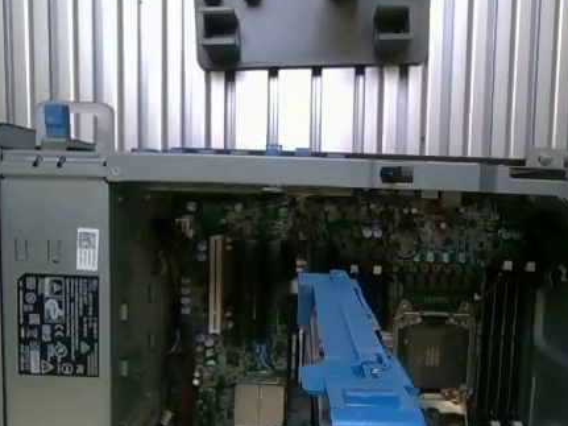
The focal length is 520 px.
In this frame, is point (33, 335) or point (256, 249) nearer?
point (33, 335)

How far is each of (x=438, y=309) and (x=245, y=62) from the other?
0.925 feet

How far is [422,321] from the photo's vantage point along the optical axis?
1.521ft

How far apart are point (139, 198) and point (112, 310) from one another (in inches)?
3.27

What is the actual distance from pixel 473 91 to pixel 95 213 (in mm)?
343

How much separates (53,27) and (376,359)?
0.468 m

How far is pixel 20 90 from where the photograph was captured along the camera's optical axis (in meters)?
0.491

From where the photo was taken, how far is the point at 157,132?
1.597ft

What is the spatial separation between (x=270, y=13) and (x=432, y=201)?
0.220 metres

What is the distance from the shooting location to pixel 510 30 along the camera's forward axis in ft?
1.548

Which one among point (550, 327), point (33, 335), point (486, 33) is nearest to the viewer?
point (33, 335)

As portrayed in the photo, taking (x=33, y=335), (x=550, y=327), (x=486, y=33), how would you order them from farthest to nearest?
(x=486, y=33) → (x=550, y=327) → (x=33, y=335)

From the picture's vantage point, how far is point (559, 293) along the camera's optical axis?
422 millimetres

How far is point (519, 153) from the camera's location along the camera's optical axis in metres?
0.473

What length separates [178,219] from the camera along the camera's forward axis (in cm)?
45.6

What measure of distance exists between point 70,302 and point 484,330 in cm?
34.8

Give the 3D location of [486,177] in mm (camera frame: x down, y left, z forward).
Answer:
(-22, -124, 314)

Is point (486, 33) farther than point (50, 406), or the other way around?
point (486, 33)

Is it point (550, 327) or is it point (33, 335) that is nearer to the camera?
point (33, 335)

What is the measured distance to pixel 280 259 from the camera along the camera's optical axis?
1.530 ft

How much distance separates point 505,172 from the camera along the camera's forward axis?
0.323 meters

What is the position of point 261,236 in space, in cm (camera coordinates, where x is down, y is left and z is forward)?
(2.2, 1.9, 46.6)

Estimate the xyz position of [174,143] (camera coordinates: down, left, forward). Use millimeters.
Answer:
(-63, 99, 486)
